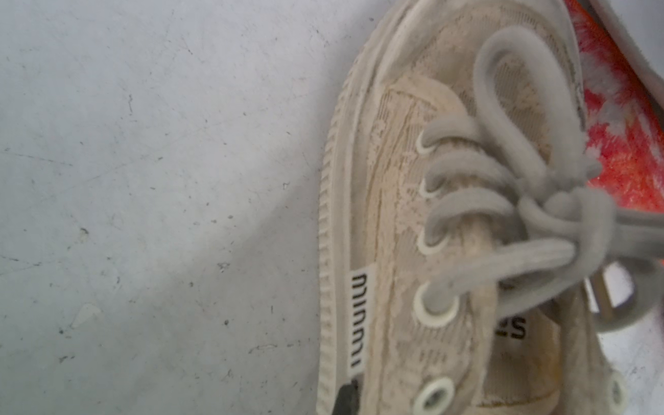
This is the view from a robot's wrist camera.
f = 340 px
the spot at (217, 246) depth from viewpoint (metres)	0.13
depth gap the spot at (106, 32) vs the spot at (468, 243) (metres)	0.06
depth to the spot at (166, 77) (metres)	0.14
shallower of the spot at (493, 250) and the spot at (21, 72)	spot at (493, 250)
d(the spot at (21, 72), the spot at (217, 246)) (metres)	0.09
